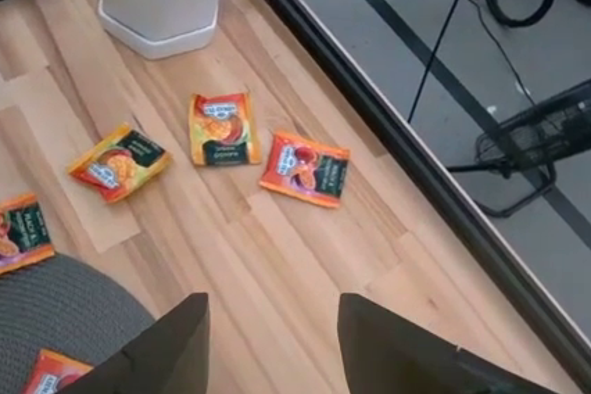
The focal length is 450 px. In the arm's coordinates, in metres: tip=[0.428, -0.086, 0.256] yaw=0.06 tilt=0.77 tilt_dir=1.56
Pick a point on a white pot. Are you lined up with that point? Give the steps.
White pot: at (158, 15)
Spot straight below the gripper: (225, 391)
Gap right in the picture ≈ -0.070 m
Gap up in the picture ≈ 0.327 m
Picture right, in the arm's axes = (cos(yaw), sin(yaw)) = (cos(0.06), sin(0.06)) = (0.998, 0.060)
Picture up, in the arm's axes = (-sin(yaw), cos(yaw)) = (-0.060, 0.998)
Move = gap right × picture right + gap up × picture up = -0.070 × (0.998, 0.060) + 0.327 × (-0.060, 0.998) = (-0.089, 0.322) m
Target = tip + move = (0.428, -0.086) + (-0.089, 0.322) = (0.339, 0.236) m
Length of the move = √((-0.089)² + 0.322²) = 0.334 m
Lined up (within 0.02 m)? 0.334 ≥ 0.02, so no
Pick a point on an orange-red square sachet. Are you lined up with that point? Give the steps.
Orange-red square sachet: at (305, 169)
Spot straight below the gripper: (225, 391)
Gap right in the picture ≈ 0.074 m
Gap up in the picture ≈ 0.200 m
Picture right, in the arm's axes = (cos(yaw), sin(yaw)) = (cos(0.06), sin(0.06)) = (0.998, 0.060)
Picture up, in the arm's axes = (-sin(yaw), cos(yaw)) = (-0.060, 0.998)
Move = gap right × picture right + gap up × picture up = 0.074 × (0.998, 0.060) + 0.200 × (-0.060, 0.998) = (0.062, 0.204) m
Target = tip + move = (0.428, -0.086) + (0.062, 0.204) = (0.490, 0.118) m
Length of the move = √(0.062² + 0.204²) = 0.213 m
Lined up (within 0.02 m)? 0.213 ≥ 0.02, so no
